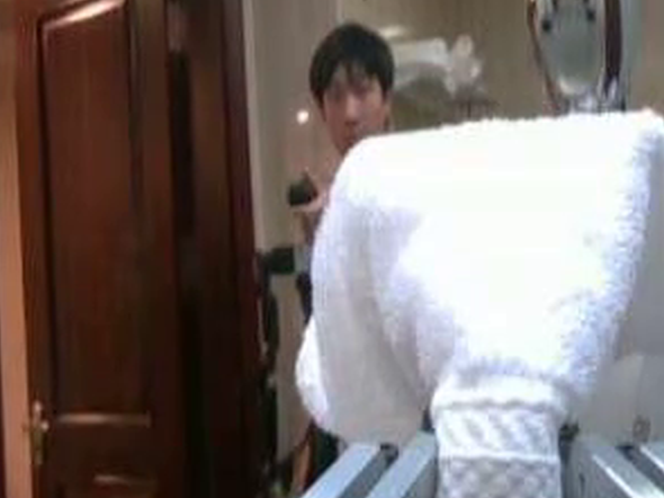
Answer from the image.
the surface at (273, 377) to the surface at (88, 25) dist - 0.99 m
the surface at (277, 109) camera depth - 2.17 m
the surface at (277, 109) ↔ the surface at (424, 57) distance - 0.44 m
the surface at (167, 125) range from camera - 2.20 m
direct distance the surface at (167, 125)–the surface at (57, 399) - 0.74 m
